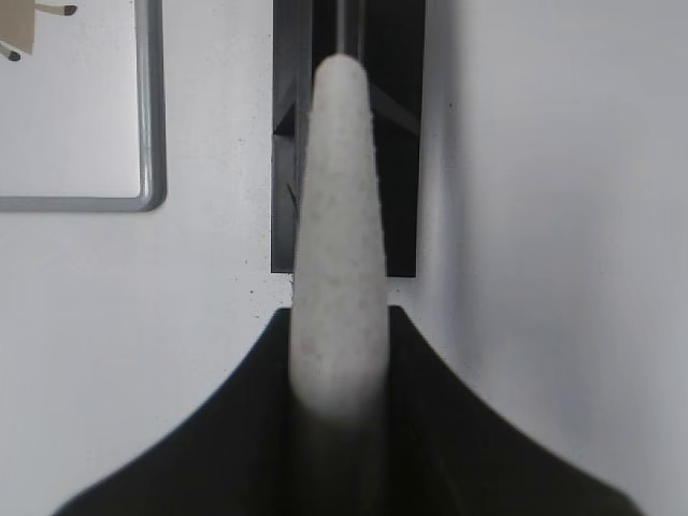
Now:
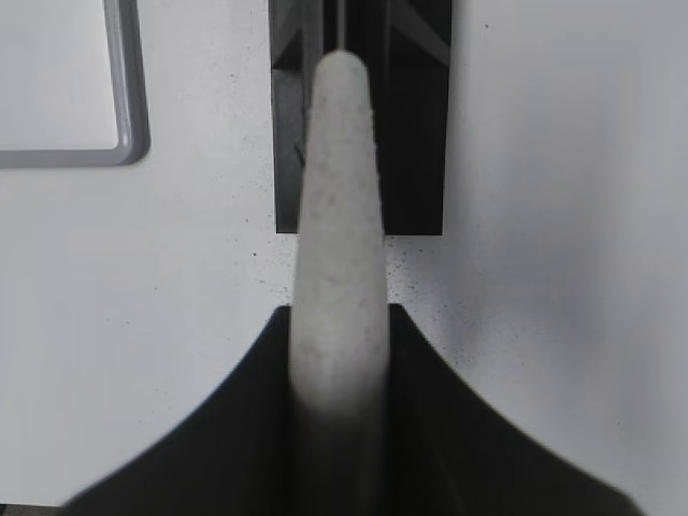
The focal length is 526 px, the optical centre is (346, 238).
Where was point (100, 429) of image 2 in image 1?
[100, 456]
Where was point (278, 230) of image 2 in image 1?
[273, 270]
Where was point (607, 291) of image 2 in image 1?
[561, 331]
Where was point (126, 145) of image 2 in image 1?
[146, 194]
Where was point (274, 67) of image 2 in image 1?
[275, 133]
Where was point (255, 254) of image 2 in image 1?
[252, 291]
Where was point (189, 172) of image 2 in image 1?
[199, 219]
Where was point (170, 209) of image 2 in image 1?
[180, 251]
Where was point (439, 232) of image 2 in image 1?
[413, 275]
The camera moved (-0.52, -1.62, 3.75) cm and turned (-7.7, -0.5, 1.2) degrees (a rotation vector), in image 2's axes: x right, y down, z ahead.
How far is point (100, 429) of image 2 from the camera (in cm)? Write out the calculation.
In image 1: (100, 456)
Lens distortion: small
Corrected for the turn = (100, 456) rotated by (7.7, 0.5, -1.2) degrees = (120, 381)
Disparity in y = 381 - 429 = -48 px
Pixels from centre = 381 - 238 = 143 px
Depth = (focal length * move down - pixels from centre * move ahead) / disparity = (526 * (-1.62) - 143 * 3.75) / (-48) = (-852.12 - 536.25) / (-48) = -1388.37 / (-48) = 28.9 cm
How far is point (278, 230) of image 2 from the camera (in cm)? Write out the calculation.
In image 1: (273, 270)
Lens distortion: small
Corrected for the turn = (273, 270) rotated by (7.7, 0.5, -1.2) degrees = (278, 201)
Disparity in y = 201 - 230 = -29 px
Pixels from centre = 201 - 238 = -37 px
Depth = (focal length * move down - pixels from centre * move ahead) / disparity = (526 * (-1.62) - (-37) * 3.75) / (-29) = (-852.12 - (-138.75)) / (-29) = -713.37 / (-29) = 24.6 cm
